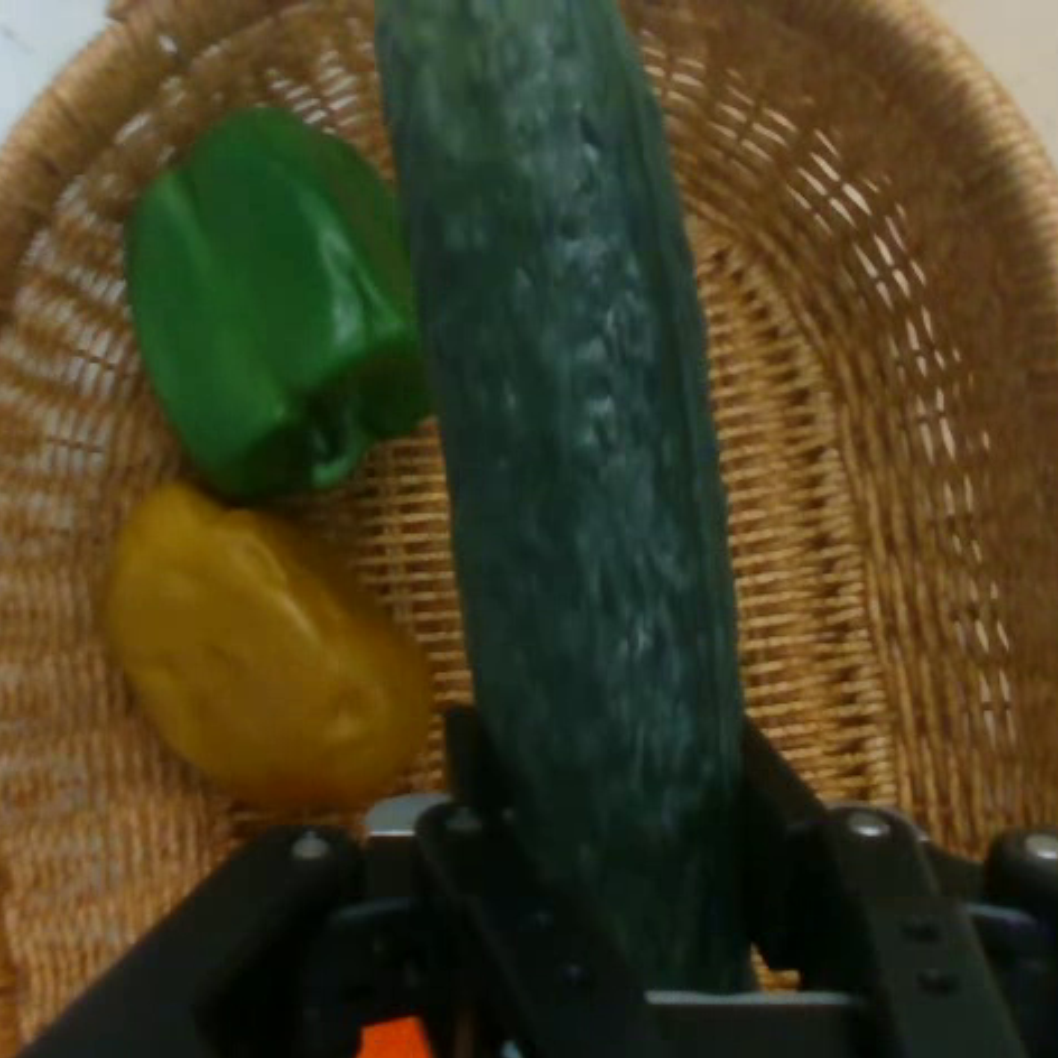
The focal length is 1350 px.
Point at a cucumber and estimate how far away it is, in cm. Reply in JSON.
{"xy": [561, 319], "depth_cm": 13.5}
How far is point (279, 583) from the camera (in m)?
0.307
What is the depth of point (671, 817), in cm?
14.4
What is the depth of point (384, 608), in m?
0.343
